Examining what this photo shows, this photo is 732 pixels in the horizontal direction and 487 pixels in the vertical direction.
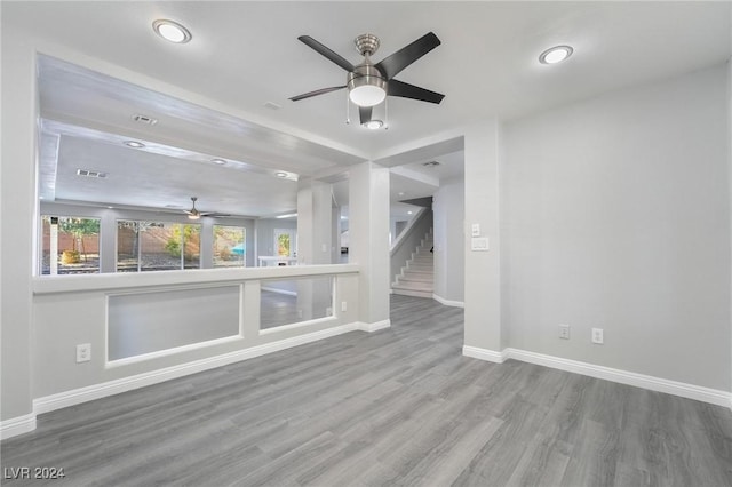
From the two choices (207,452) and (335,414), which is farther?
(335,414)

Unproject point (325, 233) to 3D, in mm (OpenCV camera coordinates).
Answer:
(-774, -185, 5902)

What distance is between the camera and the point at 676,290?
251 cm

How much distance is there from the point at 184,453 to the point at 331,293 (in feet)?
9.26

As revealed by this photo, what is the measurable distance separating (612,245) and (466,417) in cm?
204

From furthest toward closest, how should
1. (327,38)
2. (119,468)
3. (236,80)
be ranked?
(236,80) → (327,38) → (119,468)

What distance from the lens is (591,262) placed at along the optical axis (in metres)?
2.89

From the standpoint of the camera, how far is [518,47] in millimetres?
2137

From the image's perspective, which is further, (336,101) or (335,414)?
(336,101)

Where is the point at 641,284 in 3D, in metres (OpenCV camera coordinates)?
(2.36, 0.35, 2.66)

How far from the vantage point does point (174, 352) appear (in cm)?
286

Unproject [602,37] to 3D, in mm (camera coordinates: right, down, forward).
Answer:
(1544, -1350, 2023)

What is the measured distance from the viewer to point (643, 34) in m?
2.01

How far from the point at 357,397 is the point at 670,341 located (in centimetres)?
259

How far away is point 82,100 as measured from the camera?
2775 millimetres

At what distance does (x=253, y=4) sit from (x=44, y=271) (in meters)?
11.7

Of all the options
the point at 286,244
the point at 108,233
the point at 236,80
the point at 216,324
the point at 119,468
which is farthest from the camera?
the point at 286,244

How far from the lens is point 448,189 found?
258 inches

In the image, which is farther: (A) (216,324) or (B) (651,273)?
(A) (216,324)

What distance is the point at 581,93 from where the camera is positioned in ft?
9.16

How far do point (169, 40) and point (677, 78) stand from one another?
3.87 m

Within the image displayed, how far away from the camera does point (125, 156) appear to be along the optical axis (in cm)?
475

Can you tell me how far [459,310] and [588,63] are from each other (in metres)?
4.51
